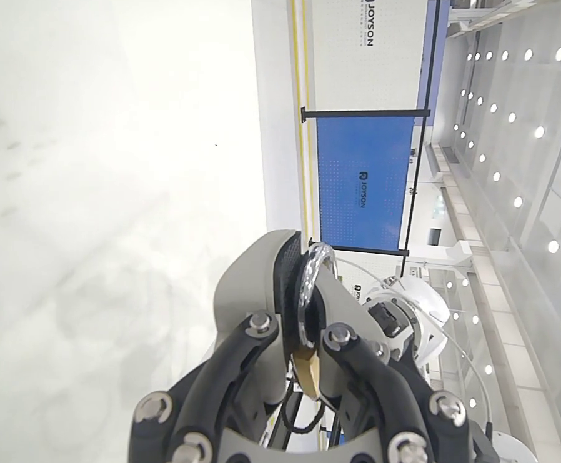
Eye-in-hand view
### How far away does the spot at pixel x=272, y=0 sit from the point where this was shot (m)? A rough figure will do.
About 2.23 m.

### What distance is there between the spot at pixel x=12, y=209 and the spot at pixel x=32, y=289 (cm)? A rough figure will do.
I'd say 6 cm.

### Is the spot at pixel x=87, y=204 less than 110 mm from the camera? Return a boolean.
false

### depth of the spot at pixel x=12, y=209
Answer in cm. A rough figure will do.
Maybe 20 cm.

